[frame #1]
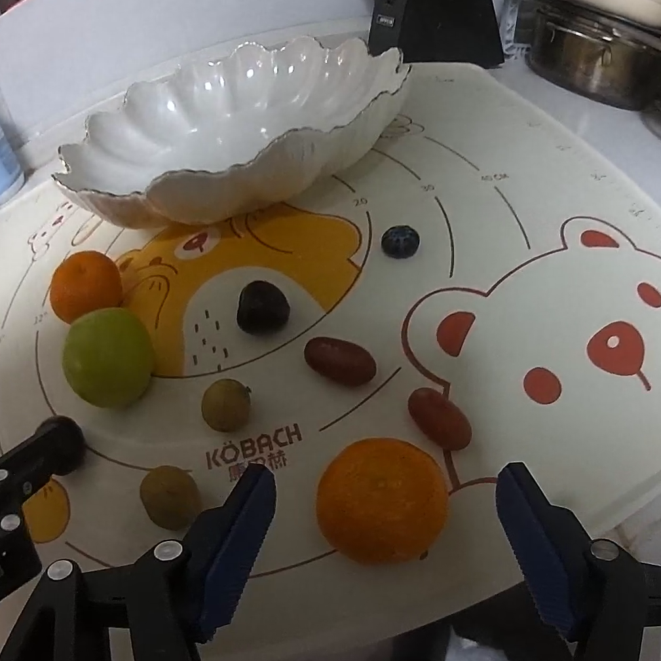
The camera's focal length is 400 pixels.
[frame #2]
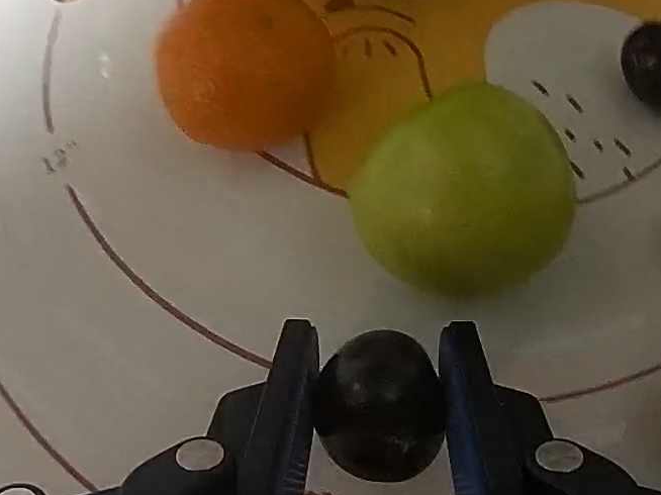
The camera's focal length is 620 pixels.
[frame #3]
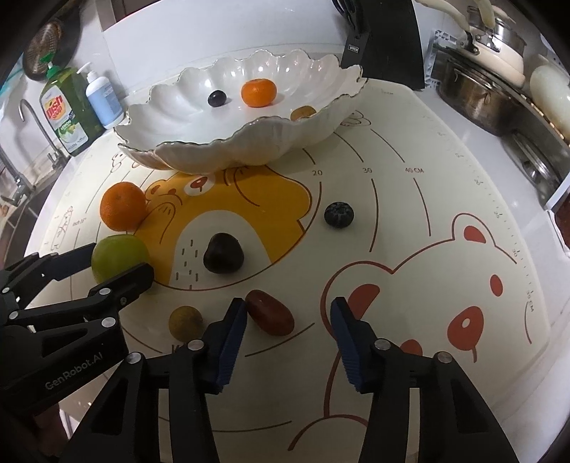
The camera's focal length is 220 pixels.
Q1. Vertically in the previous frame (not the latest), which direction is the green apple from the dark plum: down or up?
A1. up

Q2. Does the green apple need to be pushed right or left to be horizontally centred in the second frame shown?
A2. left

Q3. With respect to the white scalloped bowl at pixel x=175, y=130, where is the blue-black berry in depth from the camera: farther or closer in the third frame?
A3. closer

